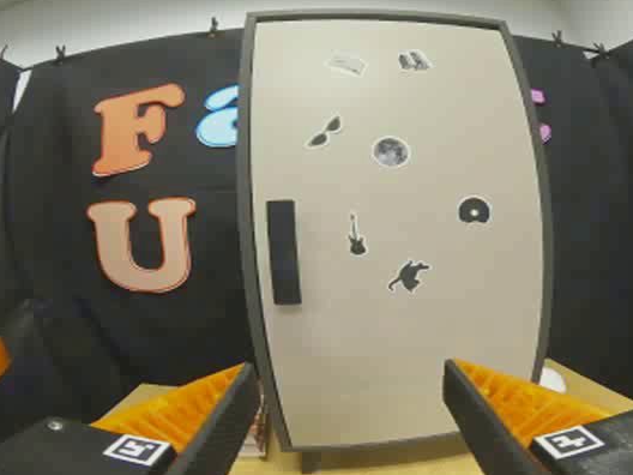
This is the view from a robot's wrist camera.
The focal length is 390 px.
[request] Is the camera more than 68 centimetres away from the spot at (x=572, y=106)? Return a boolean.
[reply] true
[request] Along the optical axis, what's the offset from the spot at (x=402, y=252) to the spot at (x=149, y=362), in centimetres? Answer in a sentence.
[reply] It's 56.7 centimetres farther away.
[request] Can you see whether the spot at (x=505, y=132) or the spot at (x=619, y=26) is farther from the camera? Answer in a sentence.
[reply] The spot at (x=619, y=26) is the farther one.
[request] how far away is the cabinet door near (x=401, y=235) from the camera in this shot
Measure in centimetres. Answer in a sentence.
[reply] I'd estimate 44.4 centimetres.
